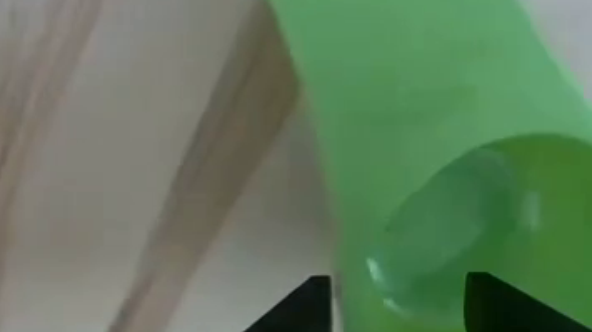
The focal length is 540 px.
In a straight line, how far is the bowl at pixel (527, 216) from the fingertips?
(A) 9.6 centimeters
(B) 5.4 centimeters
(C) 17.2 centimeters
B
